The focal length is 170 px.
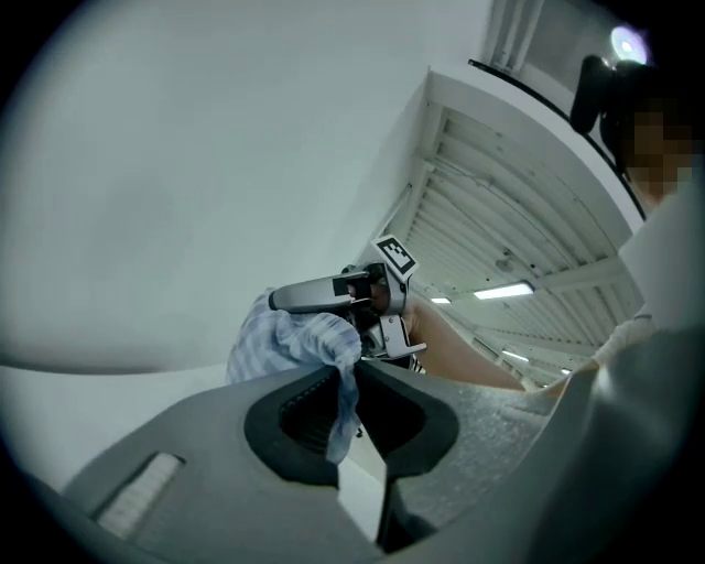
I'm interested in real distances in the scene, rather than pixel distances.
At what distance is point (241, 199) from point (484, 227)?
2.328 metres

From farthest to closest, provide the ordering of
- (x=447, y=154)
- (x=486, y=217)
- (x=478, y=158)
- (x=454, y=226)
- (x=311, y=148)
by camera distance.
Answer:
(x=454, y=226) → (x=486, y=217) → (x=447, y=154) → (x=478, y=158) → (x=311, y=148)

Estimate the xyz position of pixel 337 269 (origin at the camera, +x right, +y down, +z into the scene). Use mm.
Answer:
(-92, -84, 1345)

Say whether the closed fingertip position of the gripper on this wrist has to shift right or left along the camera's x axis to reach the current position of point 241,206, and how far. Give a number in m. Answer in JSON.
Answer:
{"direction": "left", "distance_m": 0.287}

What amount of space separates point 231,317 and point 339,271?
976mm

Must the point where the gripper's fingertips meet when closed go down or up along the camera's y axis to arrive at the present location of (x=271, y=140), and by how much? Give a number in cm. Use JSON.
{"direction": "up", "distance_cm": 39.7}

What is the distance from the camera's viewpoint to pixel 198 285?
374 millimetres

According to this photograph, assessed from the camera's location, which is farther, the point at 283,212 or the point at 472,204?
the point at 472,204

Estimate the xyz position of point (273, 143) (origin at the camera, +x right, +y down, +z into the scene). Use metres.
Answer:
(-0.188, -0.341, 0.327)

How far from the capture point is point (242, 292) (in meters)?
0.560

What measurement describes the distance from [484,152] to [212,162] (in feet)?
5.678

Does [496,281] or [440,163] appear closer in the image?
[440,163]

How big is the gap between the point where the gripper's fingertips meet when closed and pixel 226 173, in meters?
0.439

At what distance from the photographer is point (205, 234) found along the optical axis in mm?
323

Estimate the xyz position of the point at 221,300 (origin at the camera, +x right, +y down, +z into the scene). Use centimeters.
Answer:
(-42.7, 6.9, 48.0)

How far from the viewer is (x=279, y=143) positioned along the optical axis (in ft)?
1.113

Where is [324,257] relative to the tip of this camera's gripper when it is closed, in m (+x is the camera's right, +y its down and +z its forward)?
(-0.157, -0.190, 0.887)

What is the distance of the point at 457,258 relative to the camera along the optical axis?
2.590 metres

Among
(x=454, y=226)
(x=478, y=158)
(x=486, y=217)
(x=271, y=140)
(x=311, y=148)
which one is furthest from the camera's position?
(x=454, y=226)

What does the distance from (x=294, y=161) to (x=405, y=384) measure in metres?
0.561

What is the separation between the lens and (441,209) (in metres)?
1.928

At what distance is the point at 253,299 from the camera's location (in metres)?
0.638

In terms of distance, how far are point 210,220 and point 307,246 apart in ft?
1.561

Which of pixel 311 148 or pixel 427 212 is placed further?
pixel 427 212

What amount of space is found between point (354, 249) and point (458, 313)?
14.049 feet

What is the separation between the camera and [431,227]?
7.881 ft

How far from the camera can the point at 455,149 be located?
1086 millimetres
